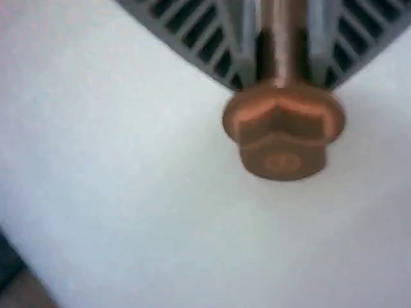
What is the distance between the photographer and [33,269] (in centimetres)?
15.6

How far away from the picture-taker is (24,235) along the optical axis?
0.486ft
